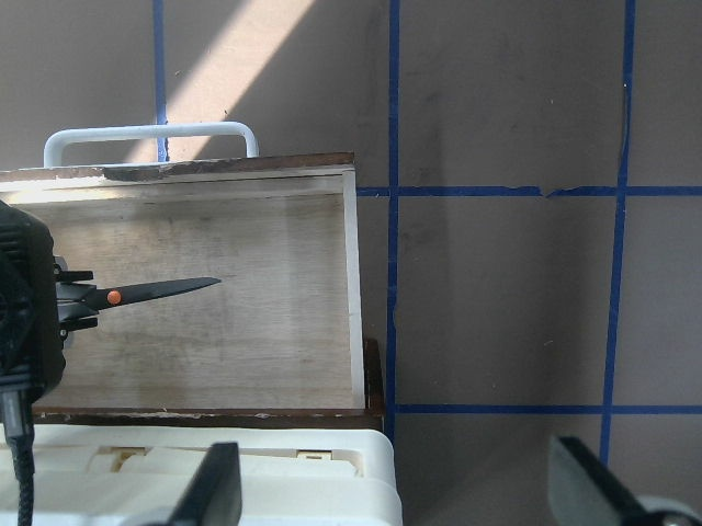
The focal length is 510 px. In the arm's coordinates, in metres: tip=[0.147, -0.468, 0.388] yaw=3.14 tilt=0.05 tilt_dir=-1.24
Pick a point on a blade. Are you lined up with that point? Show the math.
Blade: pixel (103, 298)
Where the gripper would land: (373, 297)
Error right in the picture ≈ -0.199 m
Error up in the picture ≈ 0.026 m
Picture right, in the arm's axes = (cos(yaw), sin(yaw)) = (cos(3.14), sin(3.14)) = (-1.000, 0.002)
Picture up, in the arm's axes = (-sin(yaw), cos(yaw)) = (-0.002, -1.000)
Move = error right · picture right + error up · picture up = -0.199 · (-1.000, 0.002) + 0.026 · (-0.002, -1.000) = (0.199, -0.026) m
Target = tip + move = (0.147, -0.468) + (0.199, -0.026) = (0.346, -0.494) m
Distance to move = √(0.199² + (-0.026)²) = 0.201 m
Lined up (within 0.02 m)? 0.201 ≥ 0.02, so no
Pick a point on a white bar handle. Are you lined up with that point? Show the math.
White bar handle: pixel (64, 137)
Where the gripper would land: (373, 297)
Error right in the picture ≈ -0.237 m
Error up in the picture ≈ 0.149 m
Picture right, in the arm's axes = (cos(yaw), sin(yaw)) = (cos(3.14), sin(3.14)) = (-1.000, 0.002)
Picture up, in the arm's axes = (-sin(yaw), cos(yaw)) = (-0.002, -1.000)
Move = error right · picture right + error up · picture up = -0.237 · (-1.000, 0.002) + 0.149 · (-0.002, -1.000) = (0.237, -0.149) m
Target = tip + move = (0.147, -0.468) + (0.237, -0.149) = (0.384, -0.617) m
Distance to move = √(0.237² + (-0.149)²) = 0.280 m
Lined up (within 0.02 m)? 0.280 ≥ 0.02, so no
